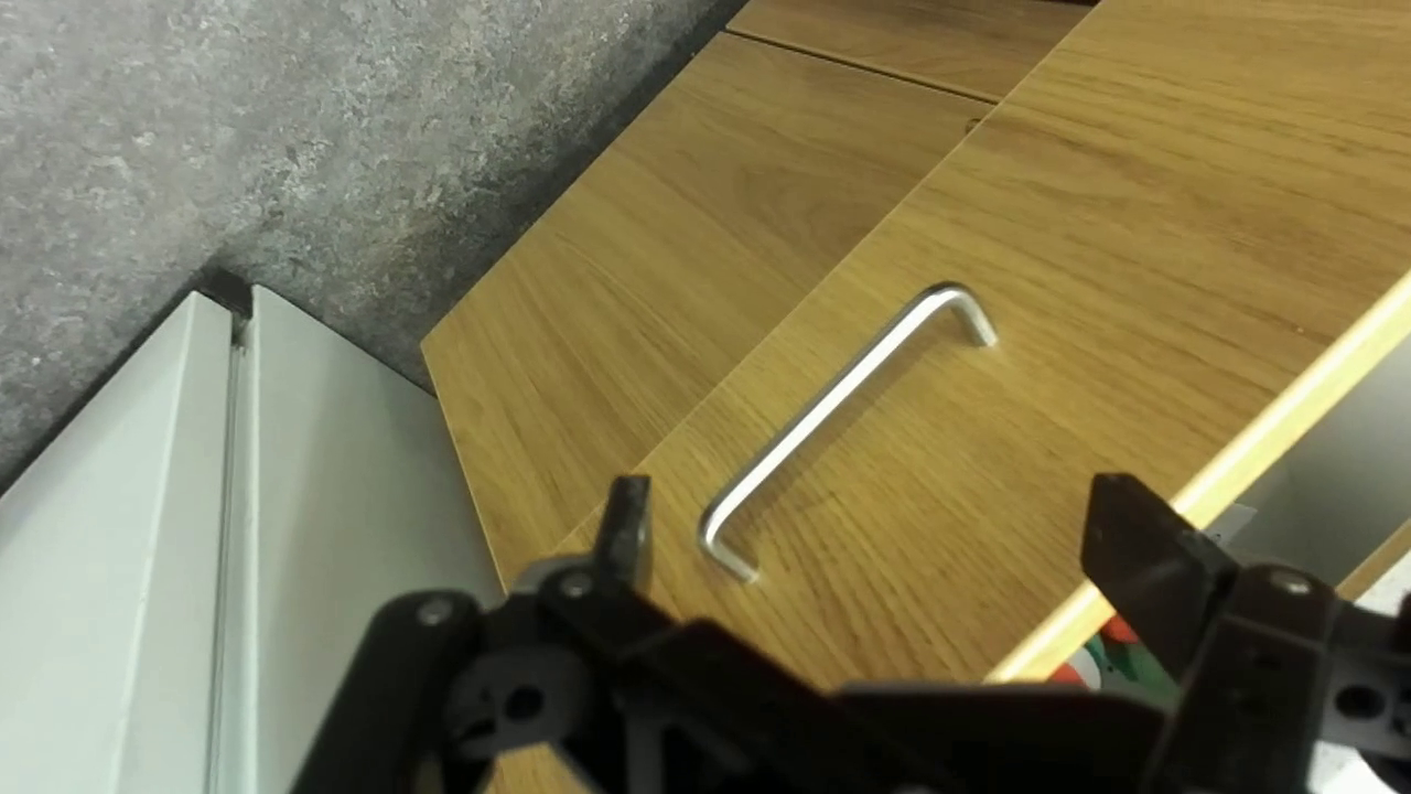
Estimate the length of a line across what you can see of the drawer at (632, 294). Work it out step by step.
Actual span ~ 45.2 cm
Edges: (462, 465), (857, 69)
Span in pixels = sqrt((857 - 462)**2 + (465 - 69)**2) = 559 px
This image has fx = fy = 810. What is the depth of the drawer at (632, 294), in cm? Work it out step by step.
Distance = focal length * actual span / span in pixels = 810 * 45.2 / 559 = 65.5 cm
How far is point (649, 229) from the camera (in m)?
0.699
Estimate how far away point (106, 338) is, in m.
0.855
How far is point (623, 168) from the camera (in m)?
0.797
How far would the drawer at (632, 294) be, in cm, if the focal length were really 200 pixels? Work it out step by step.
Distance = focal length * actual span / span in pixels = 200 * 45.2 / 559 = 16.2 cm
